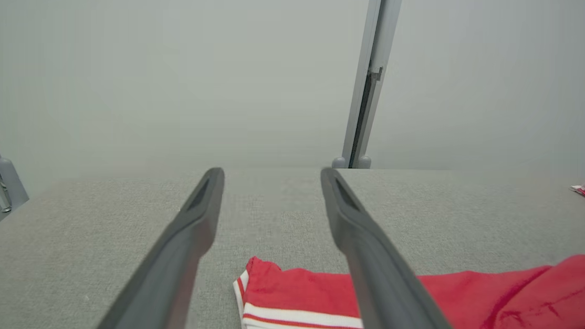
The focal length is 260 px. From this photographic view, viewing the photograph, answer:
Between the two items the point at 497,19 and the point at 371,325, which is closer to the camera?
the point at 371,325

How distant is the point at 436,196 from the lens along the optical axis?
397 millimetres

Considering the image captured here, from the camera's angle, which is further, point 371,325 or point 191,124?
point 191,124

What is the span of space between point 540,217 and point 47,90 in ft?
3.393

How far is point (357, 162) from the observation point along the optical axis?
828mm

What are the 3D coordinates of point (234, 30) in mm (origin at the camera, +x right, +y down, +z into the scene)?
(-136, -317, 587)

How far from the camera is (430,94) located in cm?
72.6

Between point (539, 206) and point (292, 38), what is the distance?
0.569 m

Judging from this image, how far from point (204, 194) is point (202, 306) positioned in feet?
0.606

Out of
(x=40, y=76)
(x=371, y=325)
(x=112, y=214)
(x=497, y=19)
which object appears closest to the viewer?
(x=371, y=325)

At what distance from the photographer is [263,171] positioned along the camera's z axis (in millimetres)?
446

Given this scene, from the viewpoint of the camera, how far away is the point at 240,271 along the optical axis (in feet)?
0.831

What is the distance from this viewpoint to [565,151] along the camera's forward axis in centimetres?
85.8

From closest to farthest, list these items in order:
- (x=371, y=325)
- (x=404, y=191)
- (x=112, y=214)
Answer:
(x=371, y=325)
(x=112, y=214)
(x=404, y=191)

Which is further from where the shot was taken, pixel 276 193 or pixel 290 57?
pixel 290 57

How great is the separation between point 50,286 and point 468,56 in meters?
0.927

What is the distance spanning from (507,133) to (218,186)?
1.002 meters

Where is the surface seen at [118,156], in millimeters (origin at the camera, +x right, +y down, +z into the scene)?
(-497, -23, 700)

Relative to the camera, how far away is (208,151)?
0.724m

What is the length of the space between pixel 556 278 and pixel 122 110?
32.73 inches

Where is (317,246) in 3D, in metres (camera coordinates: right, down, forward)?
(0.028, 0.091, 0.289)

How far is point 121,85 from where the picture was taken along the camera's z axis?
2.011 feet

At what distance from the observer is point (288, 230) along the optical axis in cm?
30.8
